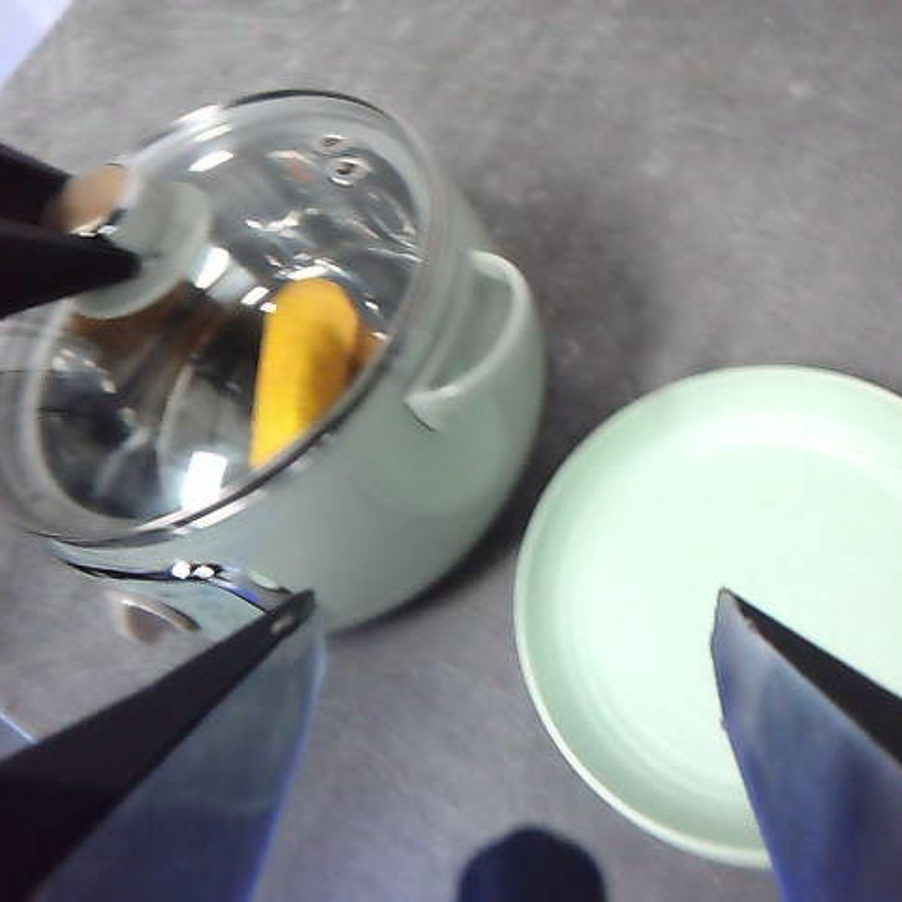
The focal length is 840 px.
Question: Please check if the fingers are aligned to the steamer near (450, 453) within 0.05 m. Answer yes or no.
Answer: no

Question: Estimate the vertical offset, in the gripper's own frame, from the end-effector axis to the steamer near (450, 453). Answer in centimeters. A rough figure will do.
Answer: down by 6 cm

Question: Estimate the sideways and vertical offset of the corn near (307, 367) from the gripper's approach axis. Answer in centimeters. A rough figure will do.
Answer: left by 10 cm, down by 4 cm

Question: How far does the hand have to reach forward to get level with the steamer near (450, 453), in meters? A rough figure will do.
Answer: around 0.22 m

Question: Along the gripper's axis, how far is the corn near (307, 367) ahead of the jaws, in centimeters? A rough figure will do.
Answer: around 28 cm

